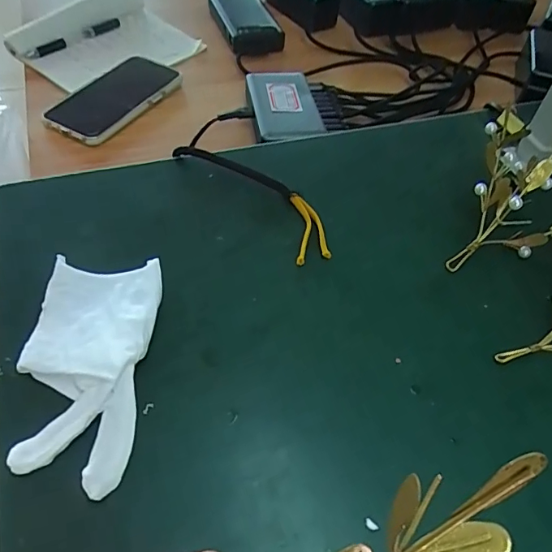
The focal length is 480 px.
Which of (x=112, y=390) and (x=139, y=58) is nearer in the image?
(x=112, y=390)

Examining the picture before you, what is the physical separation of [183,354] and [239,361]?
1.57 inches

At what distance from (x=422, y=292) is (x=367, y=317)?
0.056 metres

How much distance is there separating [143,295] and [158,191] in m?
0.121

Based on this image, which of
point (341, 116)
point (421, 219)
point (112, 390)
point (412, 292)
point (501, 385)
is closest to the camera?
point (112, 390)

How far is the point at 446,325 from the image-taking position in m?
0.369

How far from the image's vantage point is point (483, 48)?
27.71 inches

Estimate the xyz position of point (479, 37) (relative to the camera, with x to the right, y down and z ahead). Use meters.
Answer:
(0.309, -0.362, 0.731)

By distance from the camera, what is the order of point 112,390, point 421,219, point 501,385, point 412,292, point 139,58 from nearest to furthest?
point 112,390 < point 501,385 < point 412,292 < point 421,219 < point 139,58

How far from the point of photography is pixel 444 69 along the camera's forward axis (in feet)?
2.066

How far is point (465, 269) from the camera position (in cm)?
40.3

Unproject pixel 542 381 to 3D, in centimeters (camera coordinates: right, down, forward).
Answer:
(18.9, 7.5, 34.1)

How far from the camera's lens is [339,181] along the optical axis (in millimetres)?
474

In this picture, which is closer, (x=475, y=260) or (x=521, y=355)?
(x=521, y=355)

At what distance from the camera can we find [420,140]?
1.640ft

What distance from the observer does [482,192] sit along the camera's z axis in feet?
1.365

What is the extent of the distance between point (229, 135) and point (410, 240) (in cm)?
24.6

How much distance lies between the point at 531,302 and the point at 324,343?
172mm

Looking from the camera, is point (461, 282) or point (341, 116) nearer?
point (461, 282)

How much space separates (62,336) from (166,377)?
0.073 m

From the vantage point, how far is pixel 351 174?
1.575ft

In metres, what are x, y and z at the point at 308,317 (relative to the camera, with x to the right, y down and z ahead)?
(0.025, 0.031, 0.363)

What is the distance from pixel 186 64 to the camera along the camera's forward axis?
653 mm
